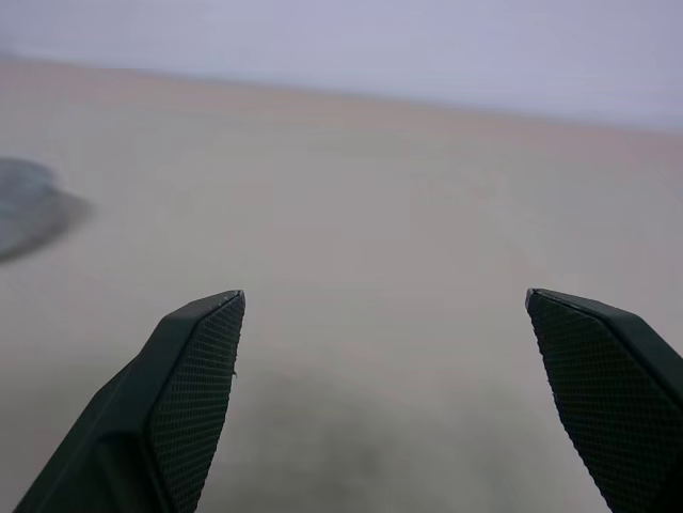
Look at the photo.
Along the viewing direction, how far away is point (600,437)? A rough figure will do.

0.08 metres.

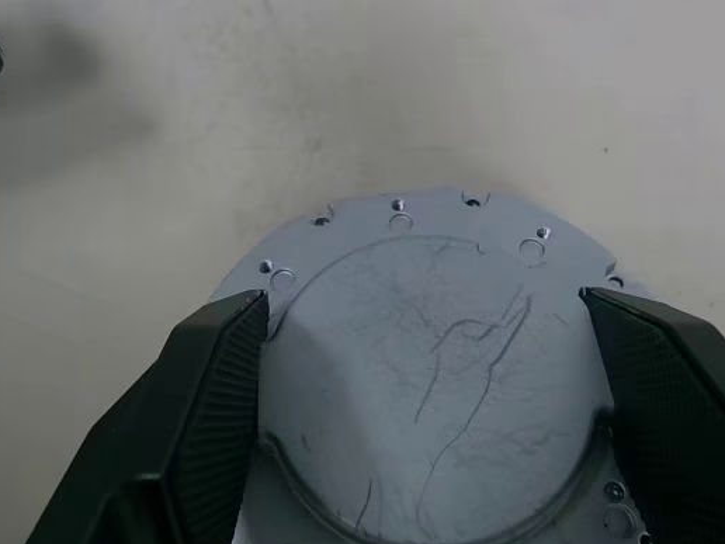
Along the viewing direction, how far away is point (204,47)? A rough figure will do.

0.16 metres.

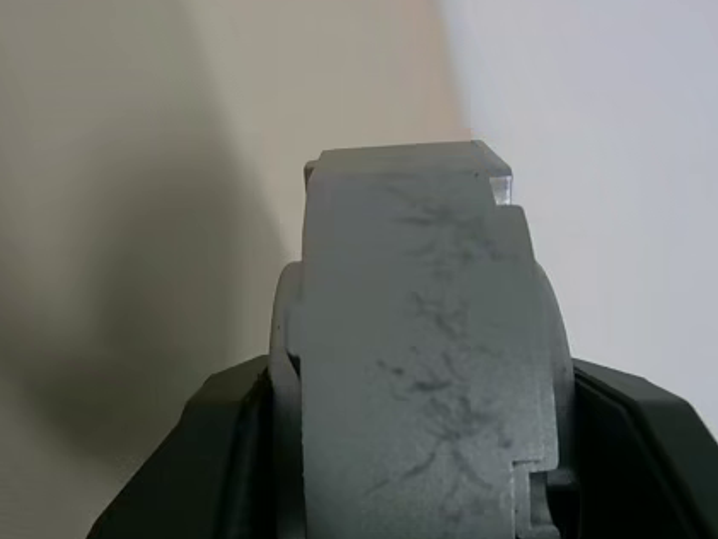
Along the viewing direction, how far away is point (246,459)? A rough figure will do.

0.07 metres.

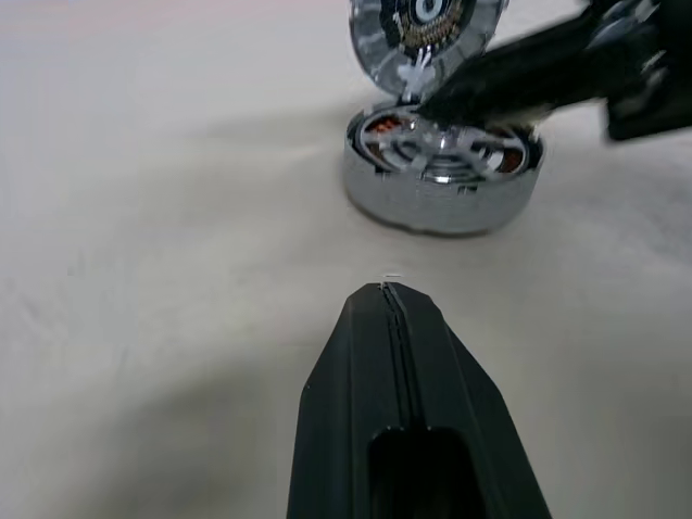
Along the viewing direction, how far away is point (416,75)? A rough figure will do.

0.22 metres.

